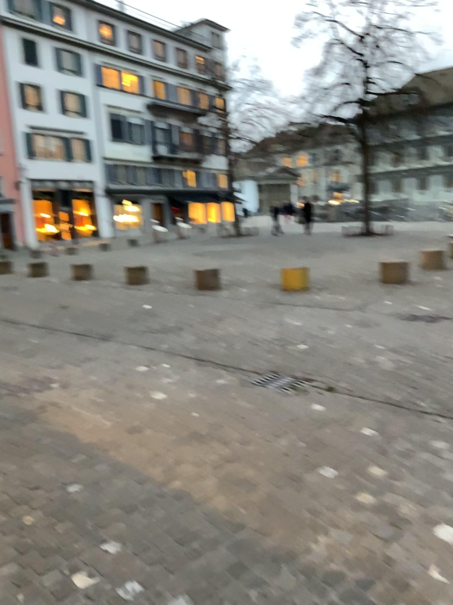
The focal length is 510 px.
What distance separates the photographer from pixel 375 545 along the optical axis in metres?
2.14

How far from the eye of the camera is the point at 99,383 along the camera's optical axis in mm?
4613

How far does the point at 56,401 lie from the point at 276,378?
6.20 ft

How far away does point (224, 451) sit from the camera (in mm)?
3127

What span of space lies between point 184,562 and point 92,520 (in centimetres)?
58

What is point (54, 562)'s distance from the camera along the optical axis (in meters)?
2.13

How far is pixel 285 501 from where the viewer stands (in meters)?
2.52

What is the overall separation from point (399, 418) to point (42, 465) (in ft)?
7.70

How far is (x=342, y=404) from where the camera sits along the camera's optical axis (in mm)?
3822

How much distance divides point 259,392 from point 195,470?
1.40m

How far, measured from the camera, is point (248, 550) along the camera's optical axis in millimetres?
2146

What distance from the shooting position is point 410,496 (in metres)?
2.50

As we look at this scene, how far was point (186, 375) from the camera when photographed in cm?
474

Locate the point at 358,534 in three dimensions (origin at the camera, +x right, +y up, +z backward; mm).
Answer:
(587, -1048, -2225)

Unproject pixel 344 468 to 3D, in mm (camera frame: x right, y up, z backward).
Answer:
(666, -962, -2826)

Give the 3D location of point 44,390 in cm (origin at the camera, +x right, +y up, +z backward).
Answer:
(-160, -83, -447)

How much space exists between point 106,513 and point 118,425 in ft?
3.75
